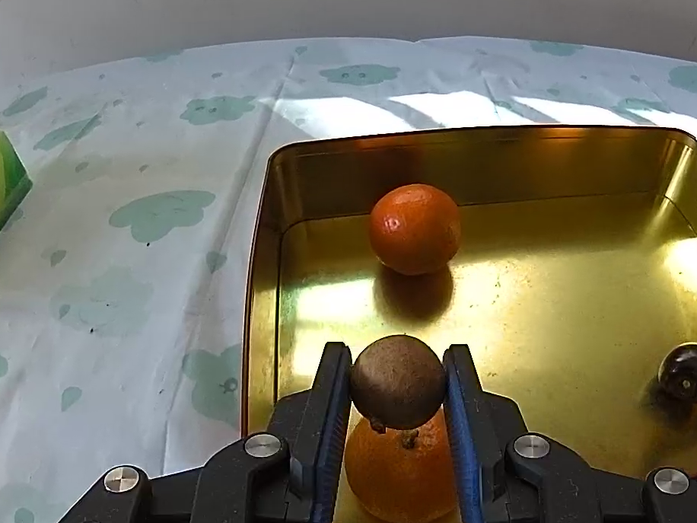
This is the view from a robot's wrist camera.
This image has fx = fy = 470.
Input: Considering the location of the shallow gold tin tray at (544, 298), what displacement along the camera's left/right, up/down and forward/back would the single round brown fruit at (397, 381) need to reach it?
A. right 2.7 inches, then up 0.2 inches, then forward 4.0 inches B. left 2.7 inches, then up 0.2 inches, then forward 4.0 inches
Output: A. right 2.7 inches, then up 0.2 inches, then forward 4.0 inches
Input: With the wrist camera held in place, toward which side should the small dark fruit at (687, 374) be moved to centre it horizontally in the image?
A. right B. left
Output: B. left
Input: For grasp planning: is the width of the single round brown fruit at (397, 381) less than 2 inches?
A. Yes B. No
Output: A. Yes
